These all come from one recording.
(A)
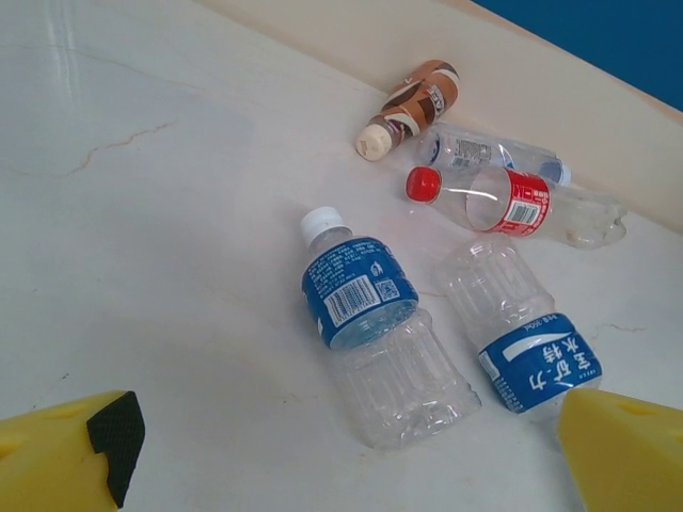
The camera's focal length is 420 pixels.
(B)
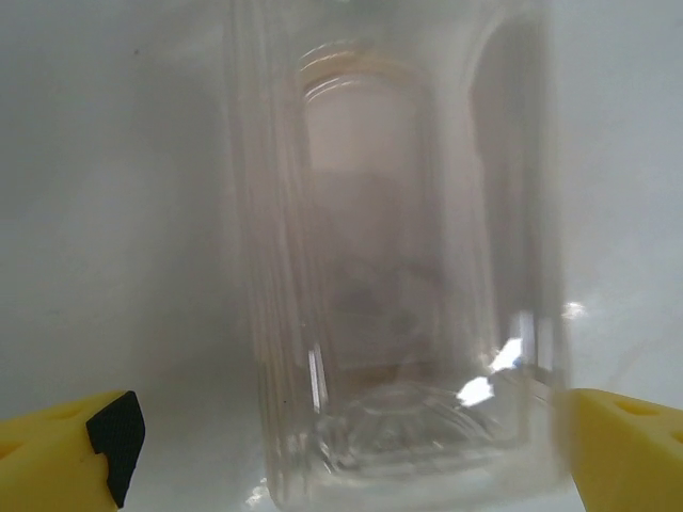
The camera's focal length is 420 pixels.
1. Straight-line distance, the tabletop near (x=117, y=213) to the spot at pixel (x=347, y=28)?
Roughly 3.2 in
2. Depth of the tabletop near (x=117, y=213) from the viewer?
Roughly 4.5 in
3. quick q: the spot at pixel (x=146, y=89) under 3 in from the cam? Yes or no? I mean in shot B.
No
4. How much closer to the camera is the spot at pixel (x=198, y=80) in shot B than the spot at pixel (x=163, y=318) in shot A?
5.2 in
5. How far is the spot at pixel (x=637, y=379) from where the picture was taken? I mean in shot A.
Roughly 14.3 in
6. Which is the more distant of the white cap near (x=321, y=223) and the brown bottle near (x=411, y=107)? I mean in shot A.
The brown bottle
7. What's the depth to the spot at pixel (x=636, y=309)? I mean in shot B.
Roughly 4.9 in
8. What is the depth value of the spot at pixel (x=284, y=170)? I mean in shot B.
Roughly 4.6 in
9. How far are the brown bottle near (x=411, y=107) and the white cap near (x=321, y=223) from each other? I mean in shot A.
Roughly 8.3 in
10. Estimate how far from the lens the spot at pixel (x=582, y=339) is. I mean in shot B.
Roughly 4.9 in
